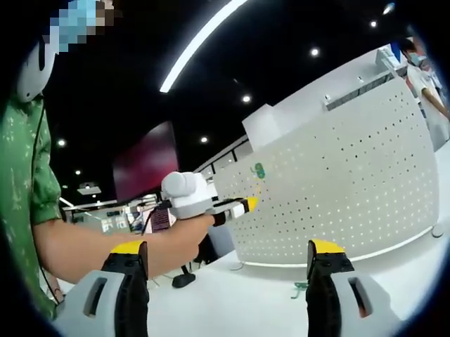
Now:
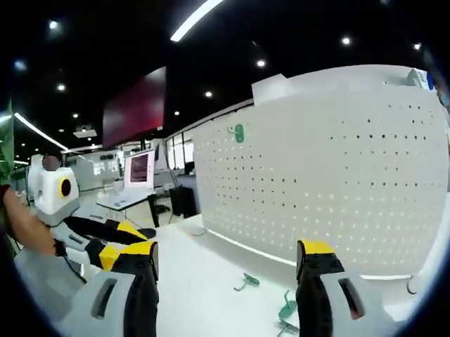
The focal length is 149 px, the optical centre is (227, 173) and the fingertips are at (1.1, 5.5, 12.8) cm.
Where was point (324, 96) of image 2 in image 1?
[320, 123]
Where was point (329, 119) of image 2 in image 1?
[328, 139]
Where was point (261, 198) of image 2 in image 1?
[283, 220]
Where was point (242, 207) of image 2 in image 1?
[269, 232]
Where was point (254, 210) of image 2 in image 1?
[280, 232]
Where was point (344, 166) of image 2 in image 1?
[348, 171]
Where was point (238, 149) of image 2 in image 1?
[261, 184]
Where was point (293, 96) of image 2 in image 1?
[297, 130]
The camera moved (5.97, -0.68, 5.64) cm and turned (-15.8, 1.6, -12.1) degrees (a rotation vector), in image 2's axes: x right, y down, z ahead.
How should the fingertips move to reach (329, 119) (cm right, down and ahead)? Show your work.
Same point in image 1: (328, 139)
Lens distortion: too large to triangulate
Depth by eye ≈ 19.8 cm
Right of the camera ≈ 17.5 cm
Down from the camera ≈ -9.4 cm
Offset = (right, down, depth) - fingertips = (17.5, -9.4, 19.8) - (1.1, 5.5, 12.8) = (16.4, -14.9, 7.0) cm
Between the fingers? no
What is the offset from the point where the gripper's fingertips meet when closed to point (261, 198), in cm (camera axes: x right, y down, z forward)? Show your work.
Same point in image 1: (283, 220)
Lens distortion: too large to triangulate
Depth by eye ≈ 33.1 cm
Right of the camera ≈ 7.7 cm
Down from the camera ≈ 5.6 cm
Offset = (right, down, depth) - fingertips = (7.7, 5.6, 33.1) - (1.1, 5.5, 12.8) = (6.6, 0.1, 20.3) cm
Between the fingers? no
